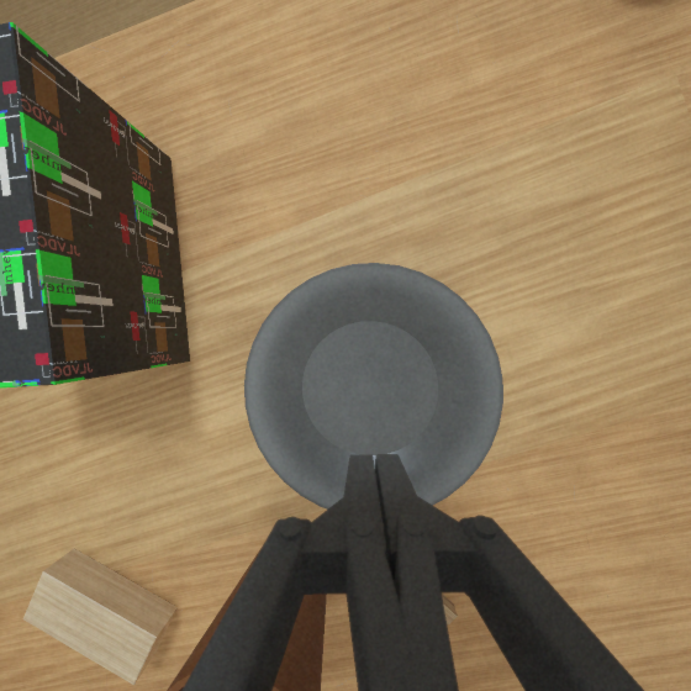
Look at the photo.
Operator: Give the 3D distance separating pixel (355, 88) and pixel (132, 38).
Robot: approx 17.5 cm
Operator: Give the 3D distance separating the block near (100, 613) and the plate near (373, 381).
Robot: approx 26.9 cm
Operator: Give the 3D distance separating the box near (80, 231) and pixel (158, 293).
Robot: approx 5.6 cm
